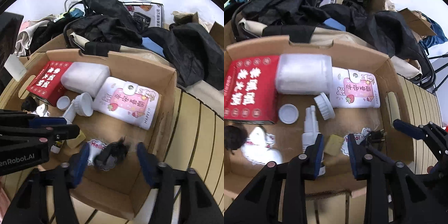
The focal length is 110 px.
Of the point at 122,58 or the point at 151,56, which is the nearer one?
the point at 122,58

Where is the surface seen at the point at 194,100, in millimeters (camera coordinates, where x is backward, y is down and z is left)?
(-190, -30, -190)

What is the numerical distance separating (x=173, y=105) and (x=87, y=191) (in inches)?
5.76

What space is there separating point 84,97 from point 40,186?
0.463 feet

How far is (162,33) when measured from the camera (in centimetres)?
31.8

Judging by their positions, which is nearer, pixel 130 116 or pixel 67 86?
pixel 130 116

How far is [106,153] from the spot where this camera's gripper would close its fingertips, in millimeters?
24

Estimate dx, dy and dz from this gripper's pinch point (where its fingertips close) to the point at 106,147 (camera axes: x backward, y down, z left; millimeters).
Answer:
(-22, 10, 10)

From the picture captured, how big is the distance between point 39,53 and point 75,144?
49.0 cm

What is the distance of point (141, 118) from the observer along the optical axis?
160 mm

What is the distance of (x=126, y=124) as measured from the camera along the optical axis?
0.174 metres

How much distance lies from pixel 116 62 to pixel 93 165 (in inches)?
6.94

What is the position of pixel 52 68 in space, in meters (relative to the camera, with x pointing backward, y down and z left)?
(-0.217, -0.110, 0.147)

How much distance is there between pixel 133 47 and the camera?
0.337 m

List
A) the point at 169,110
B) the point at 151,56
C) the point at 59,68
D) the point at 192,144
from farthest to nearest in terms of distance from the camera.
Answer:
the point at 151,56
the point at 59,68
the point at 192,144
the point at 169,110

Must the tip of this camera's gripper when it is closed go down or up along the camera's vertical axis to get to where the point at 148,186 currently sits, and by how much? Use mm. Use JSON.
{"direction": "down", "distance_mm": 32}

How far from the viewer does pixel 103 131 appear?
0.173 metres

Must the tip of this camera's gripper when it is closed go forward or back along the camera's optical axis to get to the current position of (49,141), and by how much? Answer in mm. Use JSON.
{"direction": "back", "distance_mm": 49}

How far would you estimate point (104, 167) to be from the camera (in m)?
0.145

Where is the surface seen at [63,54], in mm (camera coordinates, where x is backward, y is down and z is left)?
(-200, -134, 110)

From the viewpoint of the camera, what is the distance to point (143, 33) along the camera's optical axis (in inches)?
14.89

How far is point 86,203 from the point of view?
0.244ft

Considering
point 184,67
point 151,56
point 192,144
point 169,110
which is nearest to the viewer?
point 169,110

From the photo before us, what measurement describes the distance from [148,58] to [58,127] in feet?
0.827

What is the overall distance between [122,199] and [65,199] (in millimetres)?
100

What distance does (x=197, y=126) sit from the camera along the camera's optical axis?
0.163 metres
